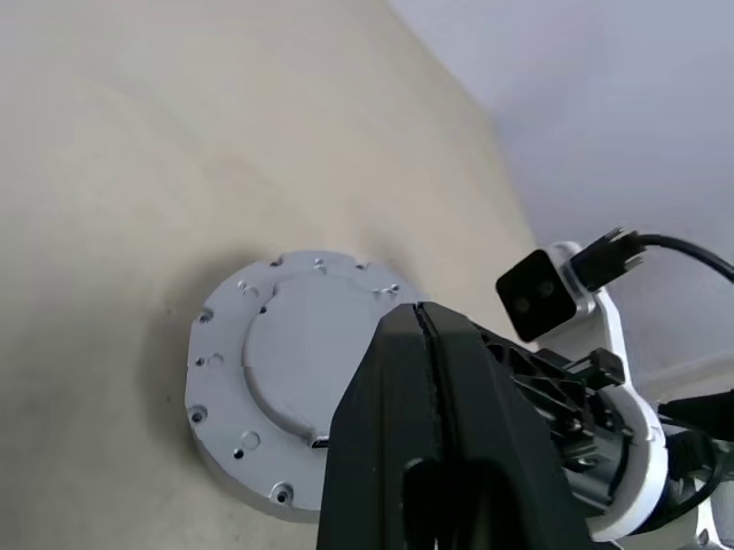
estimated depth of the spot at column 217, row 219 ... 214mm
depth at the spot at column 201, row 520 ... 144mm
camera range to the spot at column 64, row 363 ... 138mm
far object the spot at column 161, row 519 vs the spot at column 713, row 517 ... The spot at column 713, row 517
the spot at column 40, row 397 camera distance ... 129mm
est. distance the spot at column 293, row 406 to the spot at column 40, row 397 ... 71mm
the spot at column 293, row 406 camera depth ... 148mm
